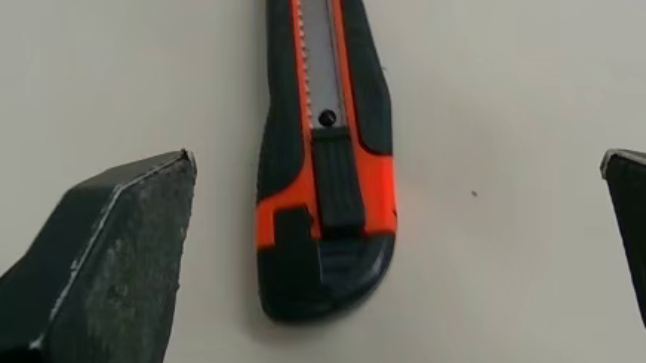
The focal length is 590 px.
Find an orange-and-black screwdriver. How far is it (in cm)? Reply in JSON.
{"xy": [326, 209], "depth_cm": 16.5}
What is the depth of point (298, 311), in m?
0.155
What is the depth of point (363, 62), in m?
0.188
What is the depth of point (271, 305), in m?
0.156
